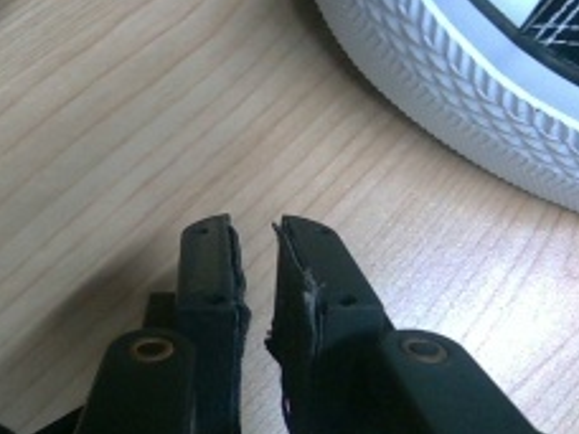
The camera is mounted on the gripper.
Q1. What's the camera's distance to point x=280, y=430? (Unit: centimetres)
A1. 12.1

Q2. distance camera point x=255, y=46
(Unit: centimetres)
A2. 14.9

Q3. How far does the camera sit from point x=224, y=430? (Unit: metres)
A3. 0.076

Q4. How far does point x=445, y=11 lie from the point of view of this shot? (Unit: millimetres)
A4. 120

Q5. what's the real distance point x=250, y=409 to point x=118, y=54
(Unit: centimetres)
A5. 9.4

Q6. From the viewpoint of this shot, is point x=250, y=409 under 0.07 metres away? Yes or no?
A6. no

